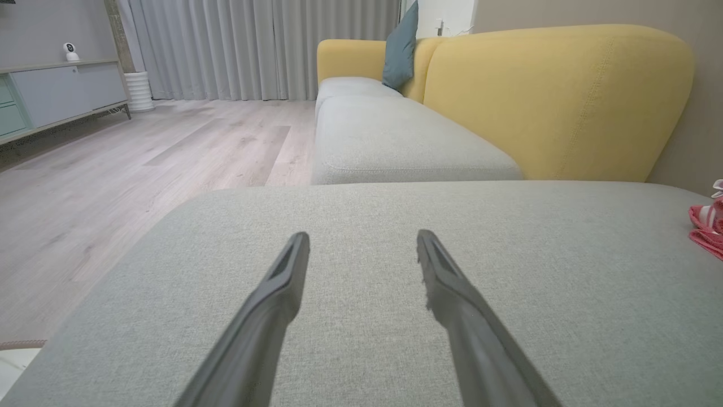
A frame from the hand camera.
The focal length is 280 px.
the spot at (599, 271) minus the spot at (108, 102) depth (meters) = -1.87
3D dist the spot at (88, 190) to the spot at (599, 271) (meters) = 1.81
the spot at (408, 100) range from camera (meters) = 1.48
